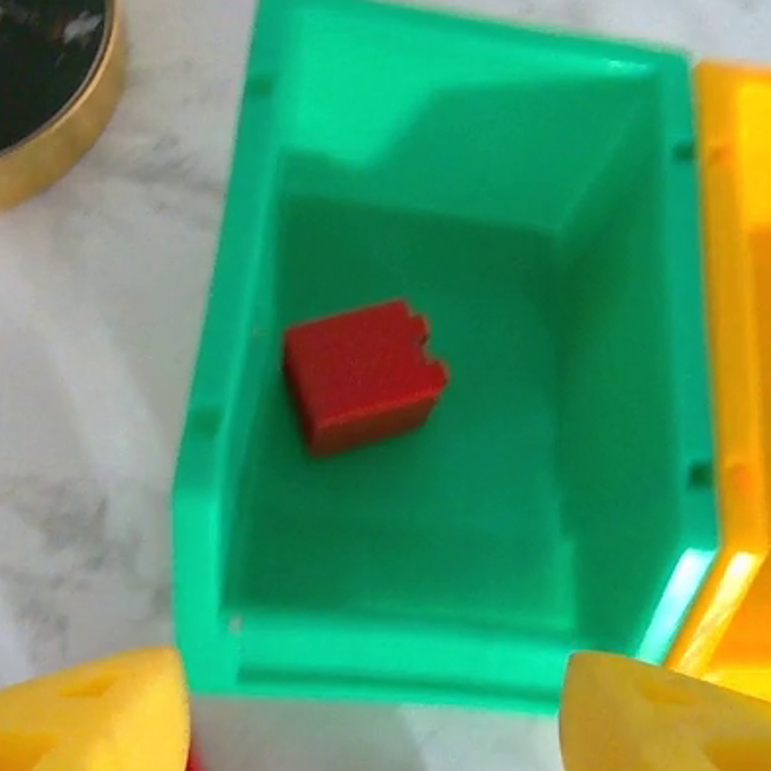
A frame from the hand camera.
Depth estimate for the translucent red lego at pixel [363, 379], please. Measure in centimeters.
Approx. 21.9 centimeters
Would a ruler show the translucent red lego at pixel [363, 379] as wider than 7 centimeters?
Nope
